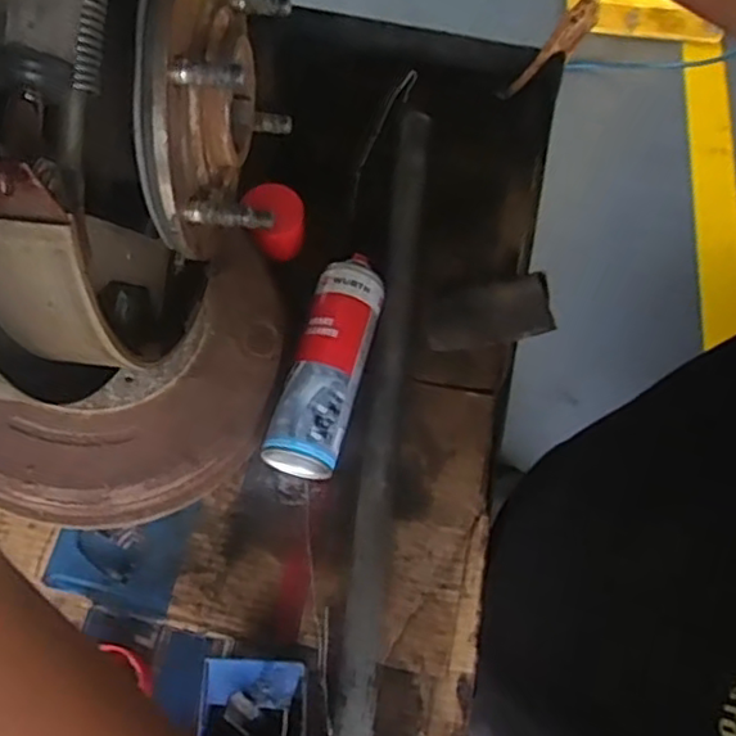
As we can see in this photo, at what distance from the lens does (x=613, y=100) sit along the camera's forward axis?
1.640m

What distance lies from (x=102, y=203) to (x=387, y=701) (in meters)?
0.460

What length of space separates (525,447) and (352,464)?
3.113ft

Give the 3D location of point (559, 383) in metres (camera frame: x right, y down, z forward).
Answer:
(0.413, 0.033, 1.674)

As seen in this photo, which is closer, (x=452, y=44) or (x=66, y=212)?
(x=66, y=212)

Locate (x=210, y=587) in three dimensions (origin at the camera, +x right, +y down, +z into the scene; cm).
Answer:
(-13.7, 19.0, 67.2)

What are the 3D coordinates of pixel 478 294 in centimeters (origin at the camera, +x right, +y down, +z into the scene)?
(10.9, -7.2, 76.6)

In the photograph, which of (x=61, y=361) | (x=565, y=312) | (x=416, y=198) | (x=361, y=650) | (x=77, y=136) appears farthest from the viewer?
(x=565, y=312)

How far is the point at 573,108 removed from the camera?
1.640m

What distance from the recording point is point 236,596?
0.669 meters

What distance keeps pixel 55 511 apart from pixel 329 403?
0.789ft

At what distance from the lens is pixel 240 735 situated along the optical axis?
0.552 m

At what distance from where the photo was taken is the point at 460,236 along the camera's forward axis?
2.695ft

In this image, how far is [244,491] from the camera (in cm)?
70.6

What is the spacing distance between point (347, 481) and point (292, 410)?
0.095 metres

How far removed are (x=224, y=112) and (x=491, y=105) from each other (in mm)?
586

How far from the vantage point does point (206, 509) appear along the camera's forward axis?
0.697 metres

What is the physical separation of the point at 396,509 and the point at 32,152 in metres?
0.474

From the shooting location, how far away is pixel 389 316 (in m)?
0.767

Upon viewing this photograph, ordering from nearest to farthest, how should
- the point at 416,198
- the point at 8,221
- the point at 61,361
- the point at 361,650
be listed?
the point at 8,221 < the point at 61,361 < the point at 361,650 < the point at 416,198

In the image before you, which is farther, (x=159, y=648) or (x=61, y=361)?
(x=159, y=648)

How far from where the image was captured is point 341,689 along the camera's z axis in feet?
2.040

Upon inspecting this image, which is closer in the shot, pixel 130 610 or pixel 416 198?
pixel 130 610
